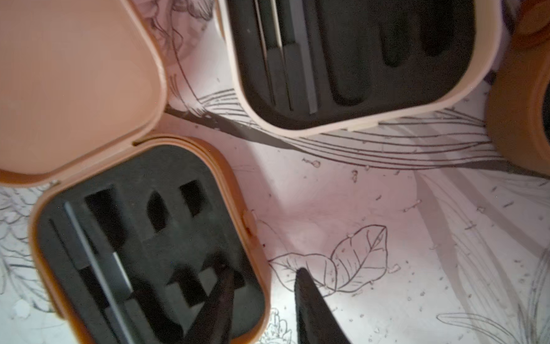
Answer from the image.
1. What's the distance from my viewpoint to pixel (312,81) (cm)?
8.8 cm
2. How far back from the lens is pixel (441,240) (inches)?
4.6 in
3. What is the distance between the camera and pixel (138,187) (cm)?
10.0 cm
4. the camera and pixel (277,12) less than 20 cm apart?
yes
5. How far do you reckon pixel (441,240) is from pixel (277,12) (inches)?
5.2 in
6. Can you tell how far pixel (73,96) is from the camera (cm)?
8.7 cm
